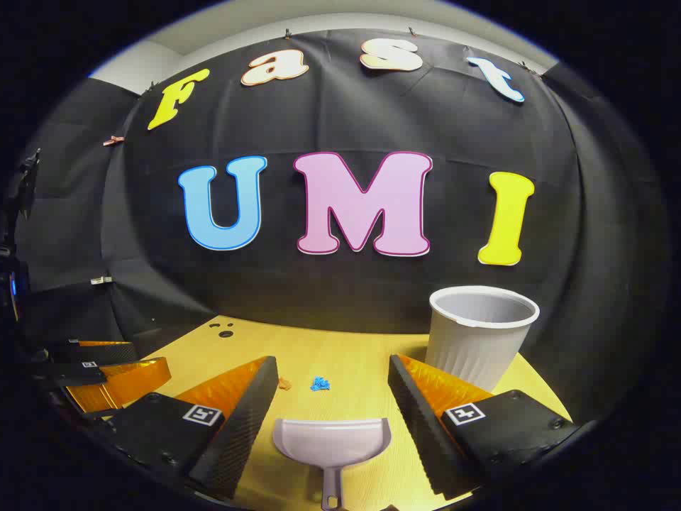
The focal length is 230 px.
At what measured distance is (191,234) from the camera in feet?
2.118

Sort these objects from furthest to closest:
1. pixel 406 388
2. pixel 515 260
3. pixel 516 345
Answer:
pixel 515 260, pixel 516 345, pixel 406 388

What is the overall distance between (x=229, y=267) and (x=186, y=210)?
0.886 feet

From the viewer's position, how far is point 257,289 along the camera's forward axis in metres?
0.714

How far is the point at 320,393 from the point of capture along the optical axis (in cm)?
42.2

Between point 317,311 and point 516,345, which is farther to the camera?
point 317,311

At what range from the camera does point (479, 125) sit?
0.512m

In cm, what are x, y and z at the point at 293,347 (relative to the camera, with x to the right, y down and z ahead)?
(-14.2, 31.8, 63.1)

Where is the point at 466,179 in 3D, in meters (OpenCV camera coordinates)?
(0.373, -0.257, 0.564)

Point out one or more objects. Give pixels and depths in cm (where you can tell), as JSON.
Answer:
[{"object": "pale plastic dustpan", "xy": [332, 441]}, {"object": "white ribbed bin", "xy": [477, 337], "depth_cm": 29.7}, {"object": "yellow wooden desktop", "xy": [345, 369], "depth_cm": 52.6}]

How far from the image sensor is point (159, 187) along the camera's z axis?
59.9 cm

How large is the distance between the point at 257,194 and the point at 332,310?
469 millimetres

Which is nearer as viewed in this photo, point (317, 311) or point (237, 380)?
point (237, 380)

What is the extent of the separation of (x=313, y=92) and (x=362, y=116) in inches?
7.54

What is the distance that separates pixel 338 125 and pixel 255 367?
68.1 cm

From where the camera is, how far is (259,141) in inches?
23.34

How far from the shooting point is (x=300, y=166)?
604 mm

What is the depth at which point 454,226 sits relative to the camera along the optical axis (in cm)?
60.0
